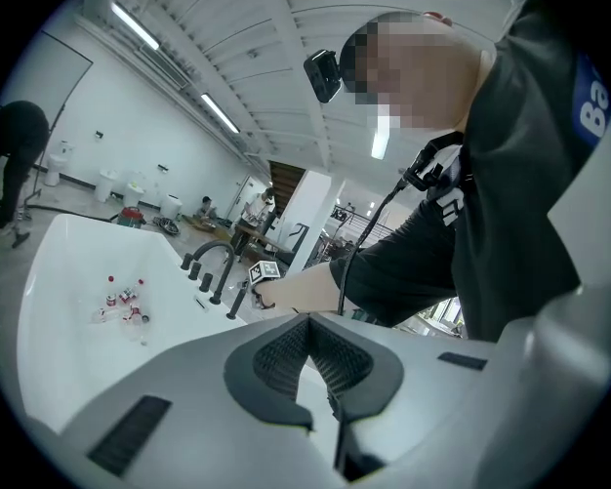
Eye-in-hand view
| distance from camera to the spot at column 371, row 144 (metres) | 2.10 |
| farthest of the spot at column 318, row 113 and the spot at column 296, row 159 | spot at column 296, row 159 |
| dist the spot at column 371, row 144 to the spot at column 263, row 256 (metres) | 3.20 |
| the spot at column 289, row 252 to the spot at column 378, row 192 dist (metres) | 2.28 |
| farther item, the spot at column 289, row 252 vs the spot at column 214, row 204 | spot at column 214, row 204 |
